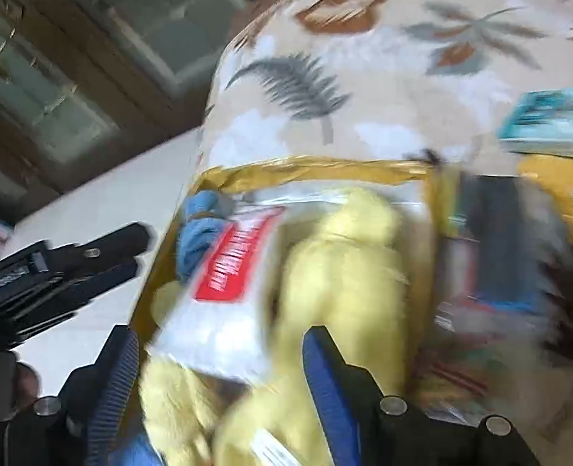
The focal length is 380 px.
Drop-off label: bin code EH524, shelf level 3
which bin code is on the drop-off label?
Bin code EH524
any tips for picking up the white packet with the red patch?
Grip it gently and lift it straight up so the wrapper doesn't tear or drag on the soft yellow items next to it.
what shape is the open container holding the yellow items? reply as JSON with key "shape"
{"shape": "rectangular"}
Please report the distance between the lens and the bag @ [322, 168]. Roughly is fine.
26 centimetres.
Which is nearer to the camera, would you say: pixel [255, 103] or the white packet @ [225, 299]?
The white packet @ [225, 299].
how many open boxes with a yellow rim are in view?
There is one open box with a yellow rim.
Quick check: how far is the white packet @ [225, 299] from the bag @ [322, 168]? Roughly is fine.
12 centimetres.
